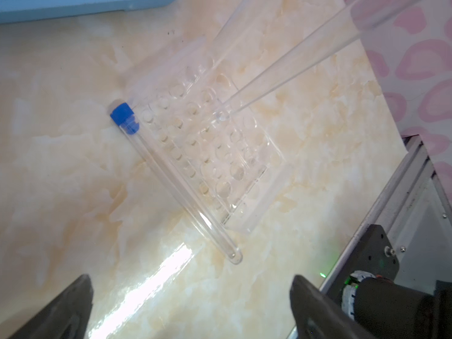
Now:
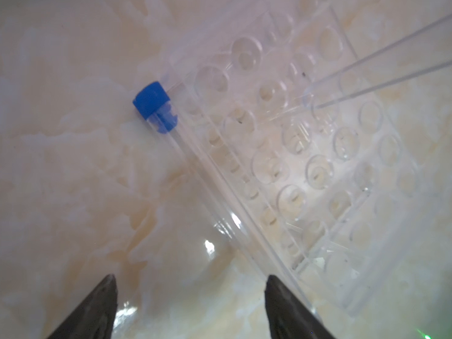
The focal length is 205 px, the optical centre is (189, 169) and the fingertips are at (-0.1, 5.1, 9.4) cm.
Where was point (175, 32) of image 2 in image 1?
[136, 73]
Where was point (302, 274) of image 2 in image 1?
[226, 223]
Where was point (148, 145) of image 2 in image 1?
[121, 143]
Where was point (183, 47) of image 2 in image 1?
[140, 82]
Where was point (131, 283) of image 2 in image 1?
[111, 236]
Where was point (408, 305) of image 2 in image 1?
[299, 246]
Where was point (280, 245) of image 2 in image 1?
[212, 207]
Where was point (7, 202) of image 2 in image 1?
[21, 182]
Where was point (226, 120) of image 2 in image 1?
[171, 127]
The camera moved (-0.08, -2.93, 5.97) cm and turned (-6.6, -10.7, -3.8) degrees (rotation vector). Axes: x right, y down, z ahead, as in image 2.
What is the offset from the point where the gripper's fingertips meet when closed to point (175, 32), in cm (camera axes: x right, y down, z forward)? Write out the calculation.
Match in image 1: (136, 73)
Lens distortion: small, but non-square pixels can throw off triangulation
Estimated depth ≈ 10.8 cm
Right of the camera ≈ -0.7 cm
Down from the camera ≈ -6.8 cm
Offset = (right, down, depth) − fingertips = (-0.7, -6.8, 10.8) − (-0.1, 5.1, 9.4) = (-0.6, -11.9, 1.4) cm
Between the fingers? no
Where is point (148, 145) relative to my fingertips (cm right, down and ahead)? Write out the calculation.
Match in image 1: (121, 143)
Lens distortion: small
With the camera's turn undone = (121, 143) rotated by (6.6, 10.7, 3.8) degrees = (163, 117)
Shift in y = 117 − 145 = -28 px
Pixels from centre = 117 − 169 = -52 px
Depth = (focal length × move down − pixels from centre × move ahead) / shift = (205 × (-2.93) − (-52) × 5.97) / (-28) = (-600.65 − (-310.44)) / (-28) = -290.21 / (-28) = 10.4 cm
Right of the camera = (x − centre x) × depth / focal length = (148 − 189) × 10.4 / 205 = -2.1 cm
Down from the camera = (y − centre y) × depth / focal length = (145 − 169) × 10.4 / 205 = -1.2 cm
Offset = (right, down, depth) − fingertips = (-2.1, -1.2, 10.4) − (-0.1, 5.1, 9.4) = (-2.0, -6.3, 1.0) cm
Between the fingers? no
